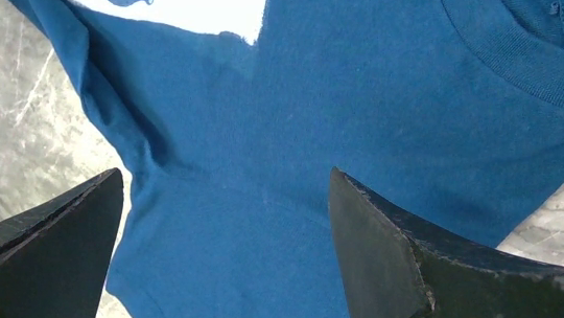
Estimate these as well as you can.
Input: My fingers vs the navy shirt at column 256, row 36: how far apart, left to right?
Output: Right: 15 mm
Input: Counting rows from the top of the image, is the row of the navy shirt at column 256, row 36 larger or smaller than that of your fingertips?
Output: Smaller
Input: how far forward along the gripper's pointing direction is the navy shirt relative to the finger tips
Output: 122 mm
